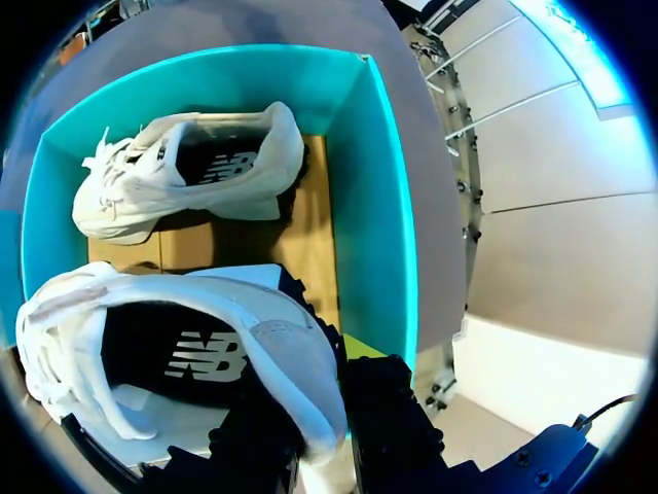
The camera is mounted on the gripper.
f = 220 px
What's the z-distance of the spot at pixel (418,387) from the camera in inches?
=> 49.1
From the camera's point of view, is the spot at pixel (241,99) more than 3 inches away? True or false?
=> true
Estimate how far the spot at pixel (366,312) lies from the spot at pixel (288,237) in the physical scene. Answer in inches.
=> 4.7
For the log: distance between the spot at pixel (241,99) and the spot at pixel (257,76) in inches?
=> 1.4
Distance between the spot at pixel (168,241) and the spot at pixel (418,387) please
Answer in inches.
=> 65.6
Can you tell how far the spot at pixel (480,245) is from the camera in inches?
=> 48.3
